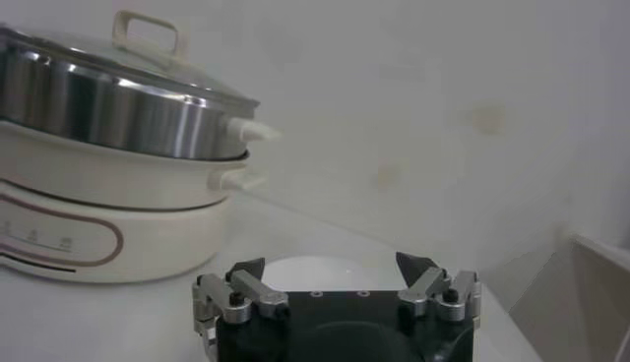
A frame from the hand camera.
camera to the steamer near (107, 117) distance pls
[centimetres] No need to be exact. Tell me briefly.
Looking through the camera, the steamer near (107, 117) is about 28 centimetres away.

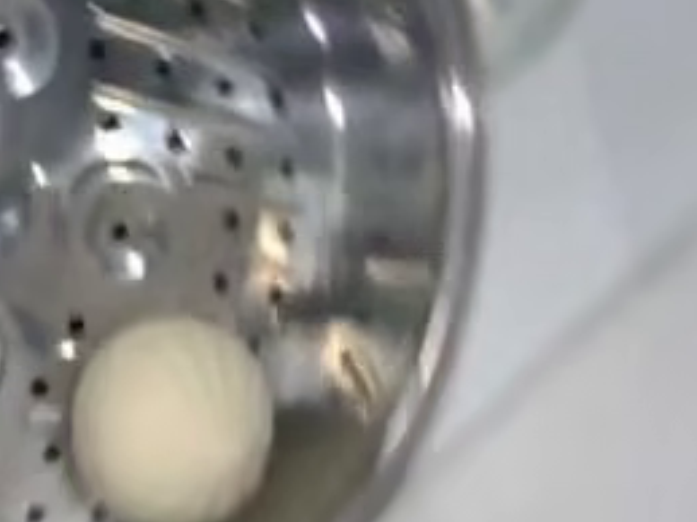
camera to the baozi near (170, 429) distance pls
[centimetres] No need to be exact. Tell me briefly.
Looking through the camera, the baozi near (170, 429) is about 29 centimetres away.

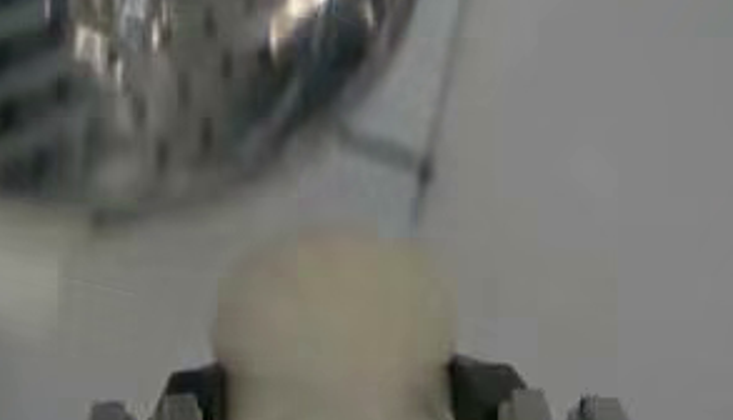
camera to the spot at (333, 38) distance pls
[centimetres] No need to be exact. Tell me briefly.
Looking through the camera, the spot at (333, 38) is about 38 centimetres away.

